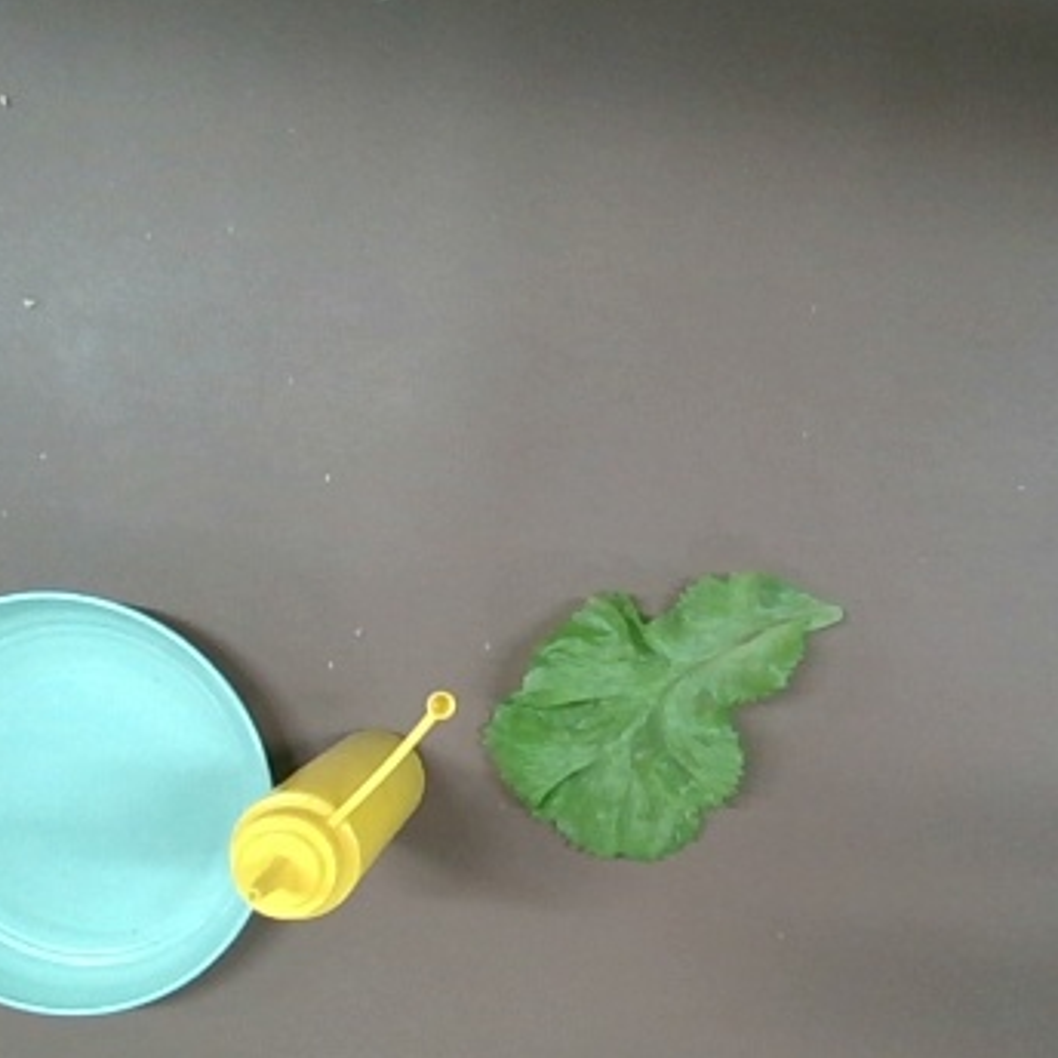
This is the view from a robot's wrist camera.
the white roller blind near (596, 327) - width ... not in this picture
lettuce in frame ... yes
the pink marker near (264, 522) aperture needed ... can't see any pink marker
